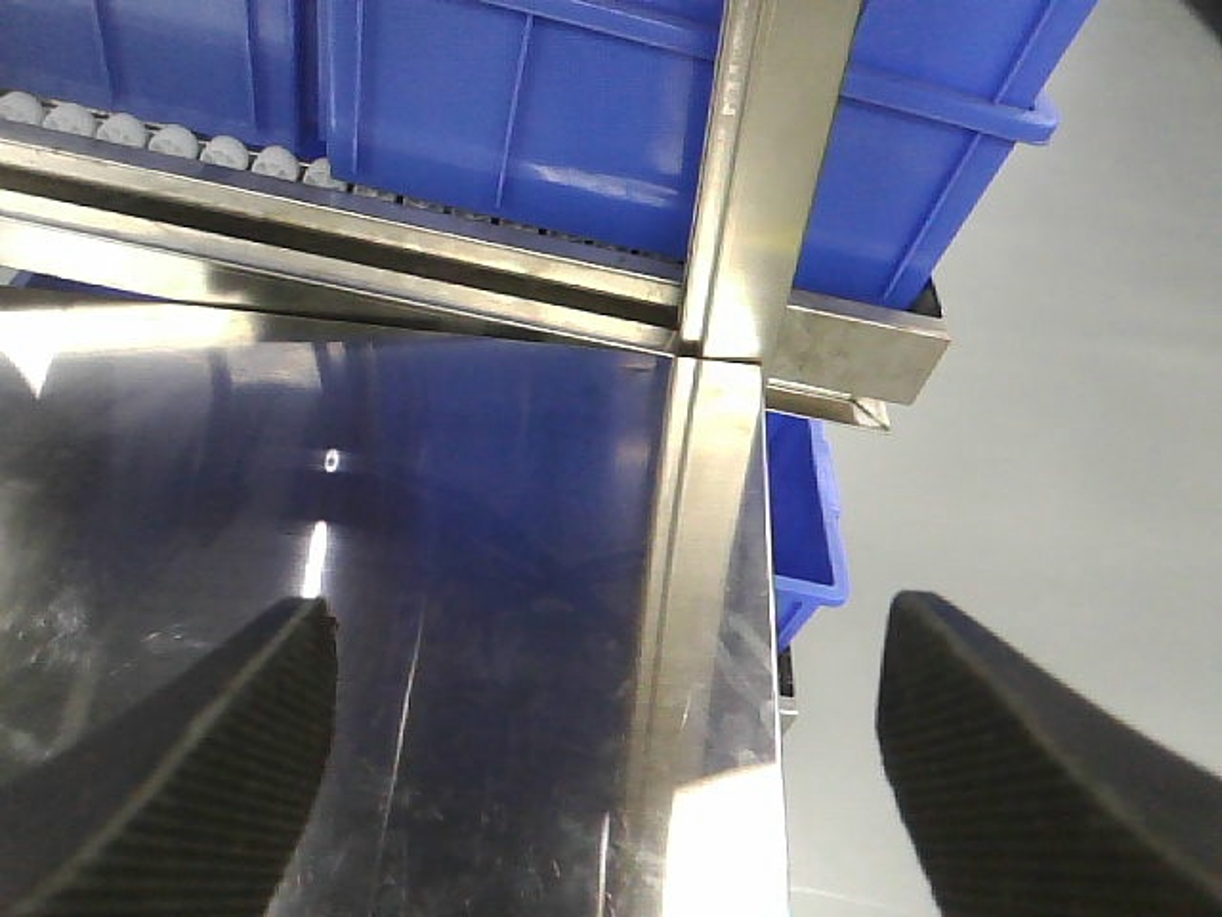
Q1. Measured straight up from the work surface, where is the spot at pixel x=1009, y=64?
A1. 6.4 inches

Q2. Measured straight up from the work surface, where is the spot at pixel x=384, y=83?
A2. 4.4 inches

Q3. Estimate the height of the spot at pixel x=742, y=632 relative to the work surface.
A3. 0.0 inches

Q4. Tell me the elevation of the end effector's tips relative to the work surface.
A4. 11.4 inches

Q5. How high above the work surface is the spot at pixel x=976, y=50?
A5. 6.7 inches

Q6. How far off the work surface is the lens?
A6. 15.5 inches

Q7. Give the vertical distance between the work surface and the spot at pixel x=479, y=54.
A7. 5.4 inches

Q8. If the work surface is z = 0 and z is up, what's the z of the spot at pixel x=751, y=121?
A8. 6.3 inches

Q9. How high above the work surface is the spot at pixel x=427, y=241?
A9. 1.3 inches

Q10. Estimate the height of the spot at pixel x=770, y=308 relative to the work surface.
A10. 1.5 inches

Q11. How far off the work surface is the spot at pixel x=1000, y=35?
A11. 7.1 inches

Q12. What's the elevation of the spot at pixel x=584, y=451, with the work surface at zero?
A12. 0.0 inches

